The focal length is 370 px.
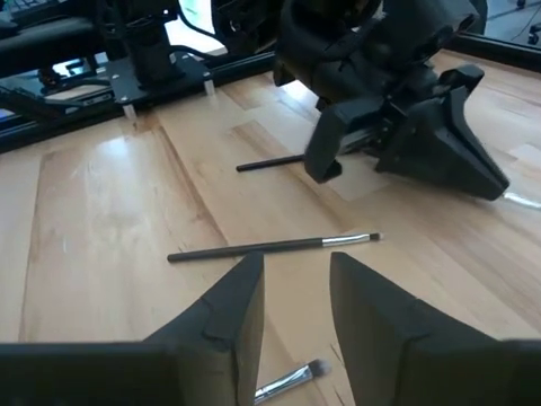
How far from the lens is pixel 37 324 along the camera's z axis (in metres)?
0.223

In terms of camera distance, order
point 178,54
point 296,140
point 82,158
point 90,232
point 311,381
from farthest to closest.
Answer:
point 178,54 > point 82,158 > point 296,140 > point 90,232 > point 311,381

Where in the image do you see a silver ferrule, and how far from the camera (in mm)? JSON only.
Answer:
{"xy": [343, 240], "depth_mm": 241}

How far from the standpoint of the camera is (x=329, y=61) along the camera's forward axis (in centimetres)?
25.7

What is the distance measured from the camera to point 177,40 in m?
0.544

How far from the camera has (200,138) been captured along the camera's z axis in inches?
15.36

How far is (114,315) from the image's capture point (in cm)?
22.0

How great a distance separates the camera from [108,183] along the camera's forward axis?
1.132 feet

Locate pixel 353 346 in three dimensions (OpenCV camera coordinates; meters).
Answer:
(0.020, 0.034, 0.087)

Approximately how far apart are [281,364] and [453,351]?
14.3cm

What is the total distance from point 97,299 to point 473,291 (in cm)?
22.5

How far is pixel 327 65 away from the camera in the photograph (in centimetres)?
25.8

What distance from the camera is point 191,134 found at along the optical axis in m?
0.401

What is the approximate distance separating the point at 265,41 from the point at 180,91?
8.04 inches

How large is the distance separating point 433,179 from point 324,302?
0.117 m

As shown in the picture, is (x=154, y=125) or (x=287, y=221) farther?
(x=154, y=125)

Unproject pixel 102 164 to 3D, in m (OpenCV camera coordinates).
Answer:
(-0.174, -0.040, 0.375)
